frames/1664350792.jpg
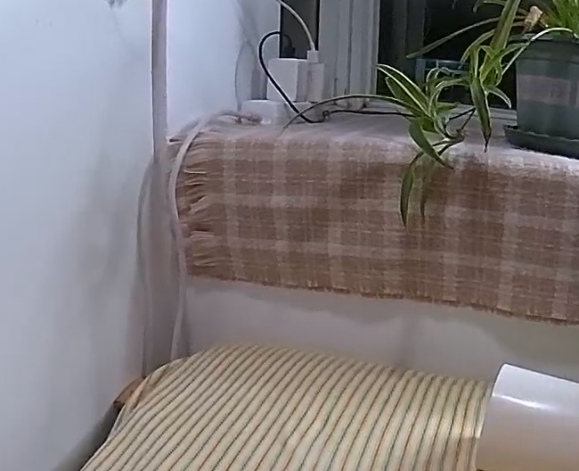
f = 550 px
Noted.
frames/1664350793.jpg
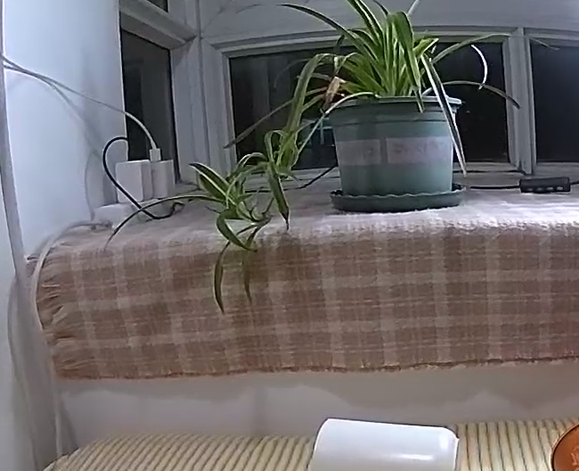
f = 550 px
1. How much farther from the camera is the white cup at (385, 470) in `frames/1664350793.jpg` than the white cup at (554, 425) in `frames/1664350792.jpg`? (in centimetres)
4.5 centimeters
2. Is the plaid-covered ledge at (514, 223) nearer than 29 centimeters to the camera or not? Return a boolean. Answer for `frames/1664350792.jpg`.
False
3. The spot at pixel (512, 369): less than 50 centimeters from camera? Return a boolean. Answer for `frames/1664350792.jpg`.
True
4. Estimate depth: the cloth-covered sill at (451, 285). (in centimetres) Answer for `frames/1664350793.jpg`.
47.1 centimeters
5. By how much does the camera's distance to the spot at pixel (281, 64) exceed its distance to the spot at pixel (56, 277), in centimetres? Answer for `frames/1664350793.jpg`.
72.4 centimeters
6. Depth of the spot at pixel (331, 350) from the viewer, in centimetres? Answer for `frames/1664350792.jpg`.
51.0 centimeters
